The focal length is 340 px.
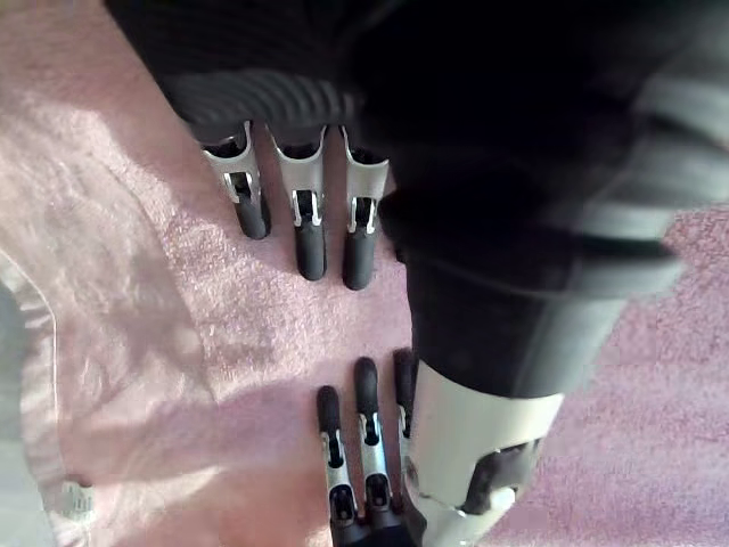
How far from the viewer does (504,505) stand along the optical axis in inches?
3.73

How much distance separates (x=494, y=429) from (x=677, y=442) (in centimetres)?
17.6

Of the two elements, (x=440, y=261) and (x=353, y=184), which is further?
(x=353, y=184)

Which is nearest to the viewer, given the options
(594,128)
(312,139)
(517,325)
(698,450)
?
(594,128)

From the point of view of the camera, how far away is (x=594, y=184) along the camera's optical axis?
0.144 feet

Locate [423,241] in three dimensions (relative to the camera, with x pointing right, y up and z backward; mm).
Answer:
(9, 8, -62)

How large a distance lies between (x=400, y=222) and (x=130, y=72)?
150 mm

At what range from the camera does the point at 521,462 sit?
0.088 meters

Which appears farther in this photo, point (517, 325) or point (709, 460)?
point (709, 460)

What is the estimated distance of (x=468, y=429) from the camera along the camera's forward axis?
3.44 inches

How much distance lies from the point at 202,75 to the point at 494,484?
0.119m

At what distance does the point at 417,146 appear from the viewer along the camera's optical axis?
60 millimetres

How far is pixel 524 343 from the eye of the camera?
7.1cm

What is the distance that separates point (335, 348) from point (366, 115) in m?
0.149

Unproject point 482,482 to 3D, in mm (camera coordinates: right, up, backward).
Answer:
(29, -53, -91)

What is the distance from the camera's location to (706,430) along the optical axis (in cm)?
18.2

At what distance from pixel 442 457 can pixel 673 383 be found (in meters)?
0.159

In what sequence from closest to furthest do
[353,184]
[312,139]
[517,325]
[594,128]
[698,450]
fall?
[594,128]
[517,325]
[312,139]
[353,184]
[698,450]

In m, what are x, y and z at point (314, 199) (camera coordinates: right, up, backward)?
(-0.025, 0.036, -0.149)

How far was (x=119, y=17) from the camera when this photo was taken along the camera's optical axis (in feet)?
0.206

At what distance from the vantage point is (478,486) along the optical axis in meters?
0.092

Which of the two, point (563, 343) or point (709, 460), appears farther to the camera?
point (709, 460)
